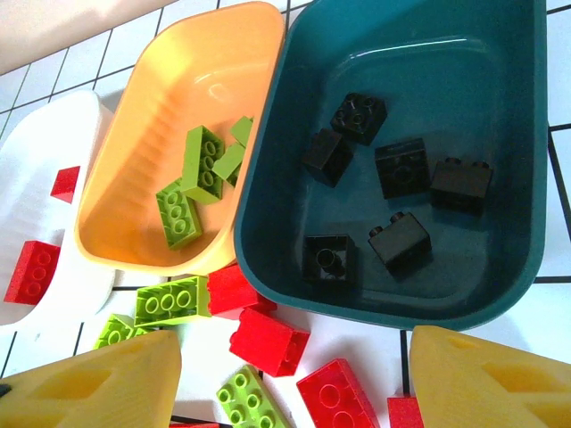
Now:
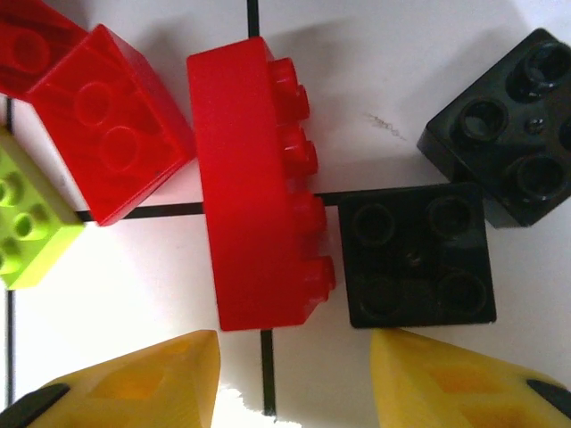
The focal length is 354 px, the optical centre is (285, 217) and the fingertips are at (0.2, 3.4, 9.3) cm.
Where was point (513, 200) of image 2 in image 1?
out of view
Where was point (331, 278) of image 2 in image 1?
out of view
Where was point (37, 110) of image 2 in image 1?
[300, 391]
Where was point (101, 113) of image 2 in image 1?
[333, 402]
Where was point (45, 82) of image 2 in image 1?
[305, 379]
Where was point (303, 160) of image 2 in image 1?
out of view
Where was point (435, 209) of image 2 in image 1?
out of view
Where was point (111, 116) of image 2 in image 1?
[339, 405]
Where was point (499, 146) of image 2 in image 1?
out of view
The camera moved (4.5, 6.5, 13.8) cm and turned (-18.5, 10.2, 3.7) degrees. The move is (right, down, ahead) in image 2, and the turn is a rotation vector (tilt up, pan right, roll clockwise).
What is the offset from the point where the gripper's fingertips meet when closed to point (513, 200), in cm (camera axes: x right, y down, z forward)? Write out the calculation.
In image 1: out of view, so can't triangulate
Depth: about 7.3 cm
Right of the camera = (x - centre x) * depth / focal length = (513 - 285) * 7.3 / 354 = 4.7 cm
Down from the camera = (y - centre y) * depth / focal length = (200 - 217) * 7.3 / 354 = -0.4 cm
From the fingertips = (right, down, depth) - fingertips = (4.7, -0.4, 7.3) - (0.2, 3.4, 9.3) = (4.5, -3.8, -2.0) cm
Between the fingers? no
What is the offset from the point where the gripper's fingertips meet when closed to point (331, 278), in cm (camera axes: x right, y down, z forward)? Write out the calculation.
In image 1: out of view, so can't triangulate
Depth: about 8.8 cm
Right of the camera = (x - centre x) * depth / focal length = (331 - 285) * 8.8 / 354 = 1.1 cm
Down from the camera = (y - centre y) * depth / focal length = (278 - 217) * 8.8 / 354 = 1.5 cm
From the fingertips = (right, down, depth) - fingertips = (1.1, 1.5, 8.8) - (0.2, 3.4, 9.3) = (0.9, -1.9, -0.5) cm
Between the fingers? no
